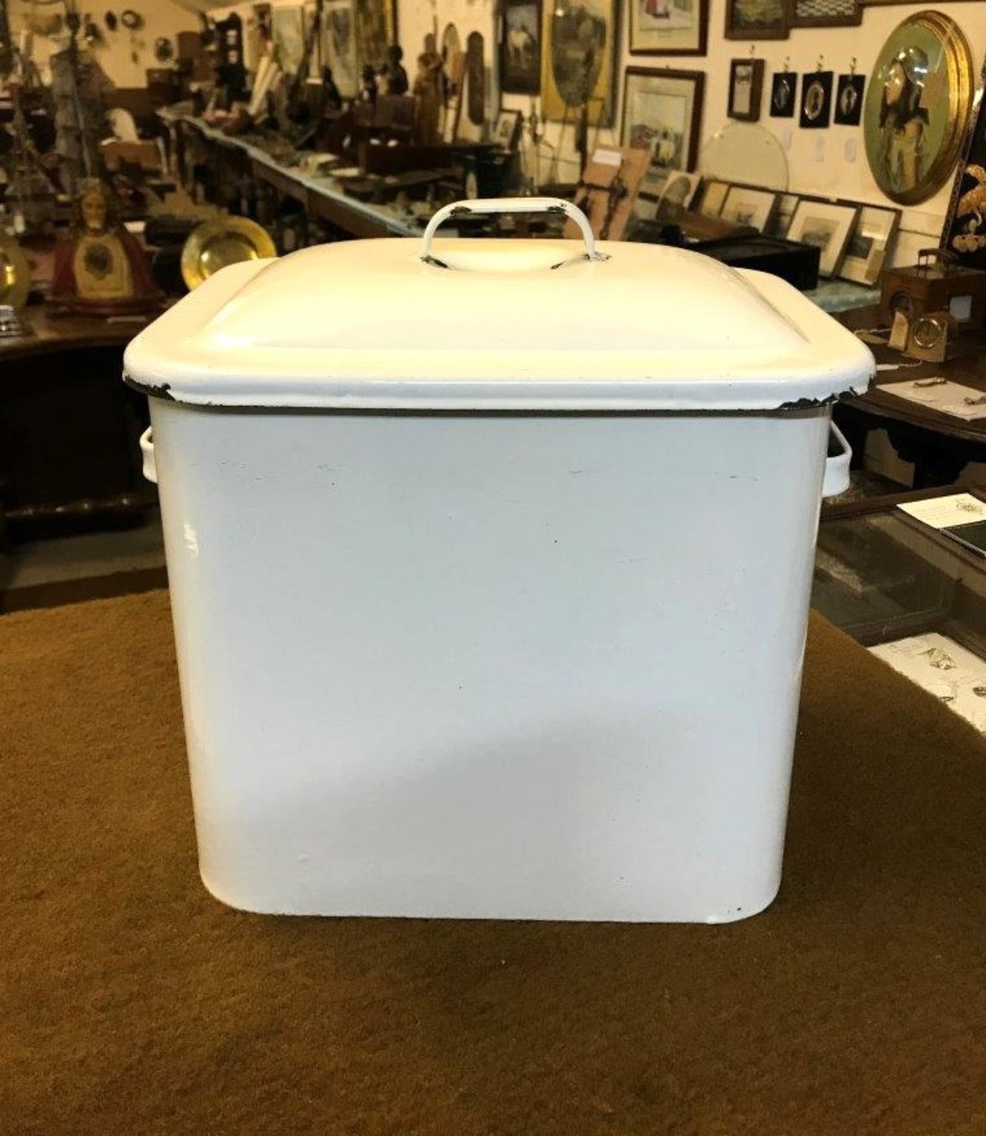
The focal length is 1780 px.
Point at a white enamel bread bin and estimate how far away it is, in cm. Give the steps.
Position in the image: (494, 574)
Edge pixels: (483, 915), (506, 205)
Apparent size = √((506 - 483)² + (915 - 205)²) = 710 px
Actual size ≈ 33.1 cm
Depth = focal length × actual size / apparent size = 1780 × 33.1 / 710 = 83.0 cm
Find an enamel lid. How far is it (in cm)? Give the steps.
Position in the image: (499, 329)
Edge pixels: (146, 329), (868, 352)
Apparent size = √((868 - 146)² + (352 - 329)²) = 722 px
Actual size ≈ 32.9 cm
Depth = focal length × actual size / apparent size = 1780 × 32.9 / 722 = 81.1 cm
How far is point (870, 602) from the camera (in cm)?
108.5
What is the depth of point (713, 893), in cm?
86.5
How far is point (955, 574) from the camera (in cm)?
108.5
